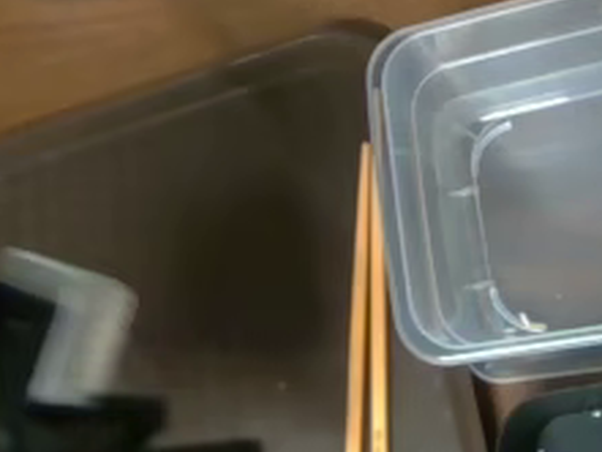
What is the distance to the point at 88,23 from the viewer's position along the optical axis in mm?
549

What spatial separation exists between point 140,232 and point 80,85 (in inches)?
4.20

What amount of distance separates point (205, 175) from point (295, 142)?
0.05 metres

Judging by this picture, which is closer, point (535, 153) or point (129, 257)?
point (535, 153)

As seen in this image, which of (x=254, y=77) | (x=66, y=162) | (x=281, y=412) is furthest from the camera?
(x=66, y=162)

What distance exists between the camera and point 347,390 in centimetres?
43.1

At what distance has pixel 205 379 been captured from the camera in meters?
0.46

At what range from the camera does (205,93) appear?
0.50 metres

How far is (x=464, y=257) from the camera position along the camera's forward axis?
0.40 metres

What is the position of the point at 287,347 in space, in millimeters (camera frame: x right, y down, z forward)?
(-5, 58, 449)

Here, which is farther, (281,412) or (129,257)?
(129,257)

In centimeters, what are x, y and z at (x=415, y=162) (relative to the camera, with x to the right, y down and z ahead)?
(4.6, -2.6, 35.3)

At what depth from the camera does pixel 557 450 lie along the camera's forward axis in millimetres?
389

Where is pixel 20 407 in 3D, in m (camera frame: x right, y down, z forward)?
(-0.083, 0.053, 0.286)

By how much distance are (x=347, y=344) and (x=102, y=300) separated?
16.7cm

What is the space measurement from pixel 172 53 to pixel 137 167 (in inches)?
2.75

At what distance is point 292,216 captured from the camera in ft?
1.52

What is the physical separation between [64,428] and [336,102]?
0.751 ft

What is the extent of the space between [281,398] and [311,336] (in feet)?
0.11

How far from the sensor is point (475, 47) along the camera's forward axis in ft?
1.20

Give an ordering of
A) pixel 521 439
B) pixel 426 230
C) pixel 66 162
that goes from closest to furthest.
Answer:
pixel 426 230 → pixel 521 439 → pixel 66 162

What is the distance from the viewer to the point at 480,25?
0.35 metres

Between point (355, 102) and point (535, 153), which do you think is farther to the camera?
point (355, 102)
